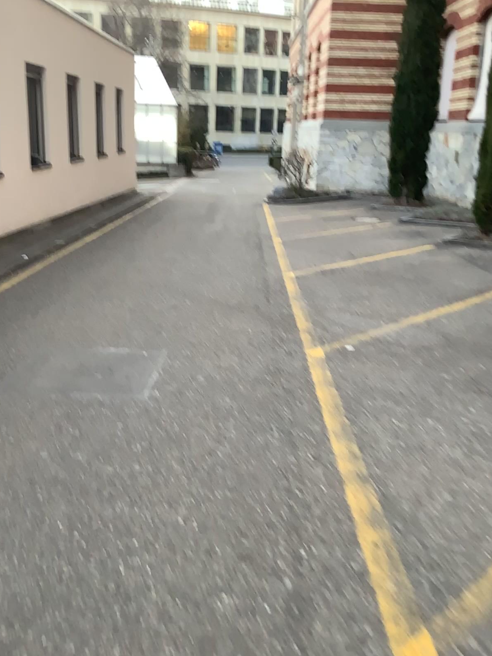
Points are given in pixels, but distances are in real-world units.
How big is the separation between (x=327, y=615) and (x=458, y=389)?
2.48 metres

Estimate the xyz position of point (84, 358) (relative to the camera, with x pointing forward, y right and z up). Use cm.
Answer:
(484, -120, -23)

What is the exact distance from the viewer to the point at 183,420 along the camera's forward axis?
3.83 m

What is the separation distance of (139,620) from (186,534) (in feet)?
1.71

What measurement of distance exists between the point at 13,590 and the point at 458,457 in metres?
2.22

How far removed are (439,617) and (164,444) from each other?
66.8 inches

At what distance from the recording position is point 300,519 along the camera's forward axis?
2.86m

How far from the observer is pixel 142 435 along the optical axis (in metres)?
3.62

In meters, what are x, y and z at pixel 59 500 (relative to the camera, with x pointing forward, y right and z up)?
(2.97, -0.84, -0.78)

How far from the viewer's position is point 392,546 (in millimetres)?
2673

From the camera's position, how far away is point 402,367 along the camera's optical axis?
15.8 ft

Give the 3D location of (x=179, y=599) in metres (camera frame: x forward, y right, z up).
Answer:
(2.35, -0.23, -0.96)

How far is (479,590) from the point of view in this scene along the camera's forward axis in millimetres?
2417

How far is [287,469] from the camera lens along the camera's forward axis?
3.28 m

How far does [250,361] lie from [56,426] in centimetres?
158

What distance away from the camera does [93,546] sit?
264 cm

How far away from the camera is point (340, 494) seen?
307cm
